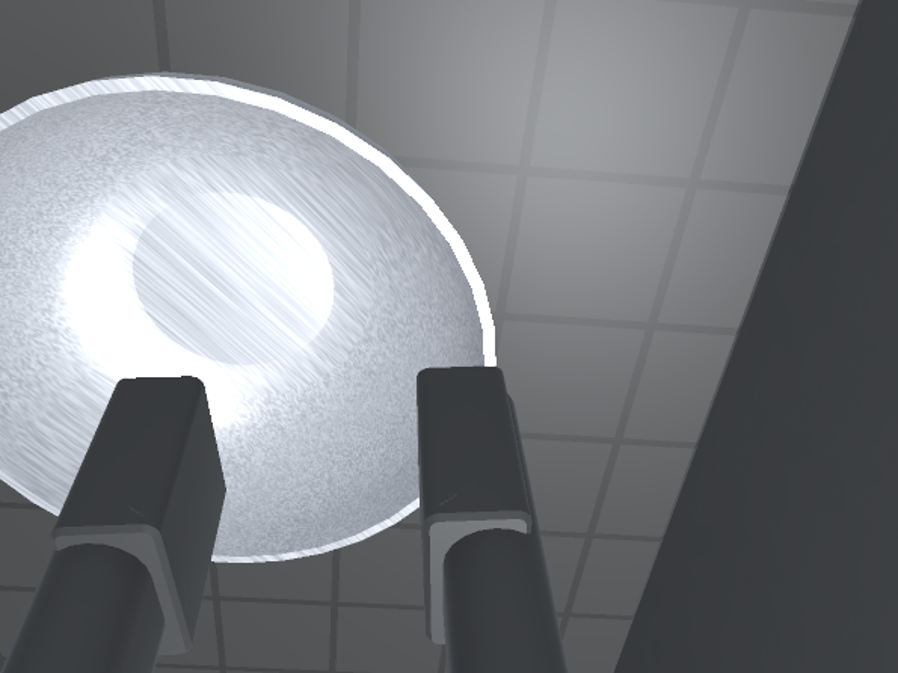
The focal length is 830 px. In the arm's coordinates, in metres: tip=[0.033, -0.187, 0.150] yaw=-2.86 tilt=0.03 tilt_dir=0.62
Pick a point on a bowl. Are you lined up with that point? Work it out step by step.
Bowl: pixel (204, 290)
Where the gripper would land: (374, 36)
Gap right in the image ≈ -0.057 m
Gap up in the image ≈ -0.075 m
Image right, in the arm's axes = (cos(yaw), sin(yaw)) = (cos(-2.86), sin(-2.86)) = (-0.961, -0.278)
Image up, in the arm's axes = (-sin(yaw), cos(yaw)) = (0.278, -0.961)
Move = gap right · image right + gap up · image up = -0.057 · (-0.961, -0.278) + (-0.075) · (0.278, -0.961) = (0.034, 0.088) m
Target = tip + move = (0.033, -0.187) + (0.034, 0.088) = (0.067, -0.099) m
Length of the move = √(0.034² + 0.088²) = 0.094 m
Lined up (within 0.02 m)? 0.094 ≥ 0.02, so no
